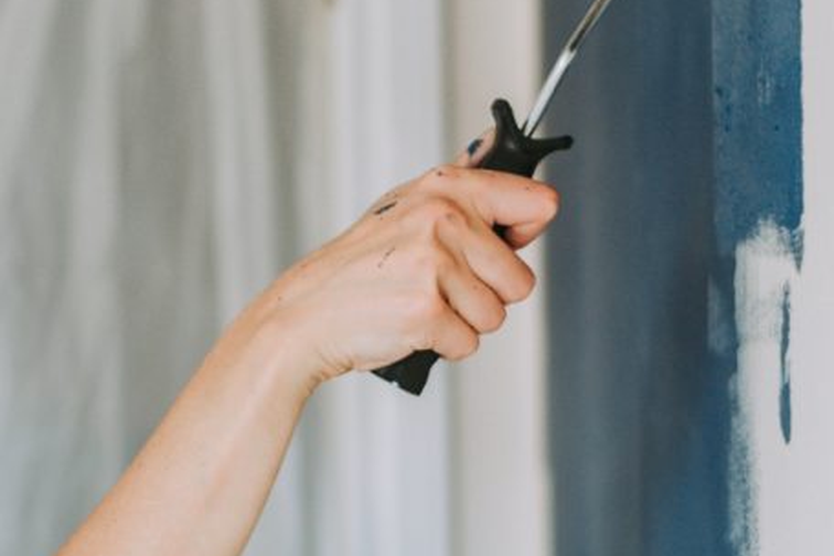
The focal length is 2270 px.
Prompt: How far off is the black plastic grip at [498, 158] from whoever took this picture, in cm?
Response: 104.3

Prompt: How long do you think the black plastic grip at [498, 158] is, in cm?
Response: 13.0

